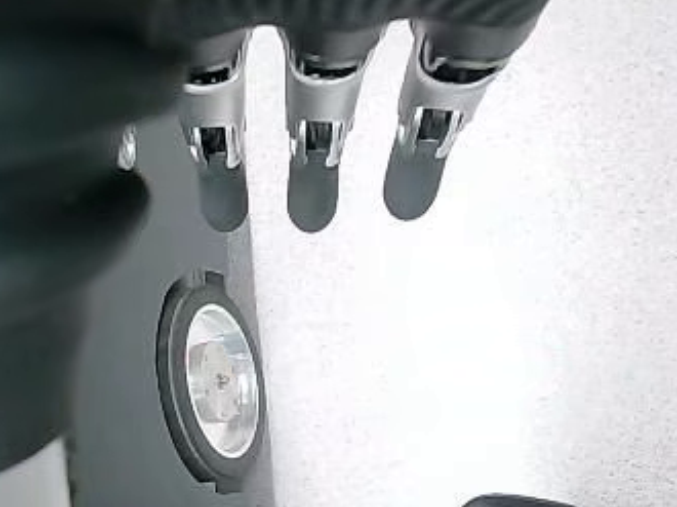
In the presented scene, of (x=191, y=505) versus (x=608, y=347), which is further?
(x=608, y=347)

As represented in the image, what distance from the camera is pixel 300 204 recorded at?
7.95 inches

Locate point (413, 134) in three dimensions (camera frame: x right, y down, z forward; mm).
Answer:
(17, -27, 168)

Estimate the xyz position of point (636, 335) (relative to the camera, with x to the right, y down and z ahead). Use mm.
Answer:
(252, 75, 606)

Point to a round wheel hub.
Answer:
(210, 380)

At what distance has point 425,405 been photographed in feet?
2.063

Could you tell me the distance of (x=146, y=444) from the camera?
43.7 cm

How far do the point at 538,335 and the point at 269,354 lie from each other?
0.258 meters

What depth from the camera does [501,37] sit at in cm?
12.5

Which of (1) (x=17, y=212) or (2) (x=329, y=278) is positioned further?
(2) (x=329, y=278)

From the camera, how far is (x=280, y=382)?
0.670 m

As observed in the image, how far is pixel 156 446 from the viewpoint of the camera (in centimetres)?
44.9

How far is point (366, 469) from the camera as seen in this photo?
0.625m

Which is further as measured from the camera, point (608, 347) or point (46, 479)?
point (608, 347)

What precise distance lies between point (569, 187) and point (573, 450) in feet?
0.778

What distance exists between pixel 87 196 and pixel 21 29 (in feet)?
0.050

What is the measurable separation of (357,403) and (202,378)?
0.184 meters

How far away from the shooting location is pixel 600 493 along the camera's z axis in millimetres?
576
